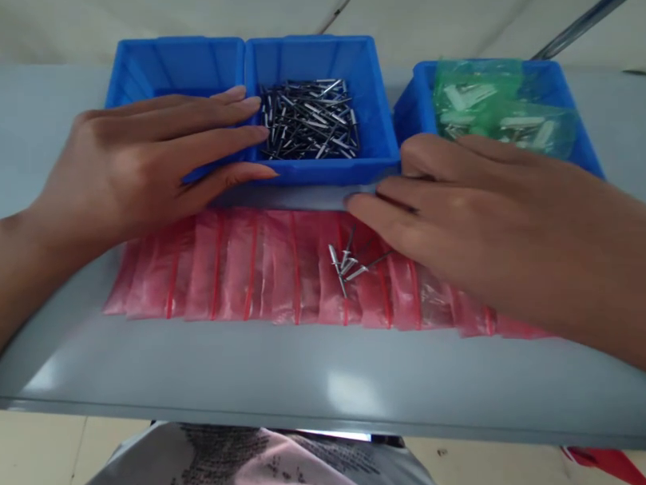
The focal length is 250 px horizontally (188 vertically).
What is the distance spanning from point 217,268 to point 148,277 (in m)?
0.046

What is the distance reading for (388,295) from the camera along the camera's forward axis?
0.182 meters

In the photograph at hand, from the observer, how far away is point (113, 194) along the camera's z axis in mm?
92

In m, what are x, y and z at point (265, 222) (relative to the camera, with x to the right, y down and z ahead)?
(-0.043, -0.019, 0.181)

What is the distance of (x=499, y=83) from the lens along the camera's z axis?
0.644 ft

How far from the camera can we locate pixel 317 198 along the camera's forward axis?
201 mm

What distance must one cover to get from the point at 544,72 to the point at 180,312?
33.9 centimetres

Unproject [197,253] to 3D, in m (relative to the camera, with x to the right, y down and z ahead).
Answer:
(-0.086, 0.010, 0.160)

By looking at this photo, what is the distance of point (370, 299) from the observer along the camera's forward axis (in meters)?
0.180

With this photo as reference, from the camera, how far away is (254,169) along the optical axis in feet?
0.470

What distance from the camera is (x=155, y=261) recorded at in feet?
0.499

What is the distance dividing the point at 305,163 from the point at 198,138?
6.9cm

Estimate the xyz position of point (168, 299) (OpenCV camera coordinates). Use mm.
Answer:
(-100, 50, 149)

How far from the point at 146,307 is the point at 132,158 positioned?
12.4 centimetres

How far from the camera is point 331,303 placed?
17.4 centimetres

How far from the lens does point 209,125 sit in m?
0.120
